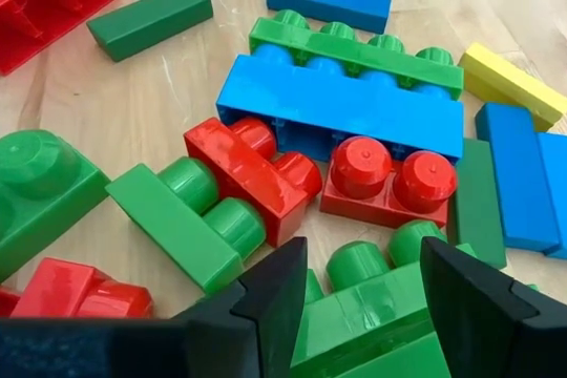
To look directly at the green brick seen at column 48, row 182, should a person facing the camera head-on turn right or left?
(A) left
(B) right
-> B
If the long blue brick seen at column 503, row 121 were knocked directly away from the red two-stud block seen at column 277, row 185, would it slide toward the left or right edge of the picture?
(A) left
(B) right
-> B
Which of the green brick seen at column 48, row 182 or the long blue brick seen at column 503, row 121 could be slid right, as the camera sees it, without getting any closer to the other?
(A) the long blue brick
(B) the green brick
-> A
